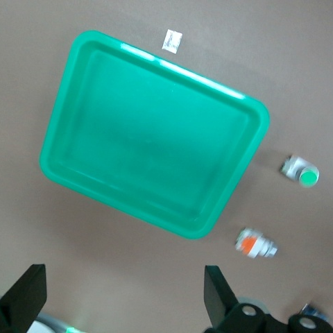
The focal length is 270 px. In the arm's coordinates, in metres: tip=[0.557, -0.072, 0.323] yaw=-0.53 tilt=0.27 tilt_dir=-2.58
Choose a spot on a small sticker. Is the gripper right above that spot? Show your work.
Small sticker: pixel (172, 41)
Going straight down, the gripper lands at: (160, 143)
Offset right in the picture ≈ 0.020 m
Offset up in the picture ≈ 0.166 m
Picture right, in the arm's axes = (cos(yaw), sin(yaw)) = (cos(-0.53), sin(-0.53)) = (0.863, -0.506)
Picture up, in the arm's axes = (-sin(yaw), cos(yaw)) = (0.506, 0.863)
Move = offset right × picture right + offset up × picture up = 0.020 × (0.863, -0.506) + 0.166 × (0.506, 0.863) = (0.101, 0.133) m
New position = tip + move = (0.557, -0.072) + (0.101, 0.133) = (0.658, 0.061) m
Length of the move = √(0.101² + 0.133²) = 0.167 m
Lined up (within 0.02 m)? 0.167 ≥ 0.02, so no
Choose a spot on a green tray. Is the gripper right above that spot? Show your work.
Green tray: pixel (151, 163)
Going straight down, the gripper lands at: (160, 143)
Offset right in the picture ≈ -0.016 m
Offset up in the picture ≈ -0.036 m
Picture right, in the arm's axes = (cos(yaw), sin(yaw)) = (cos(-0.53), sin(-0.53)) = (0.863, -0.506)
Picture up, in the arm's axes = (-sin(yaw), cos(yaw)) = (0.506, 0.863)
Move = offset right × picture right + offset up × picture up = -0.016 × (0.863, -0.506) + (-0.036) × (0.506, 0.863) = (-0.032, -0.023) m
New position = tip + move = (0.557, -0.072) + (-0.032, -0.023) = (0.525, -0.095) m
Length of the move = √((-0.032)² + (-0.023)²) = 0.039 m
Lined up (within 0.02 m)? 0.039 ≥ 0.02, so no
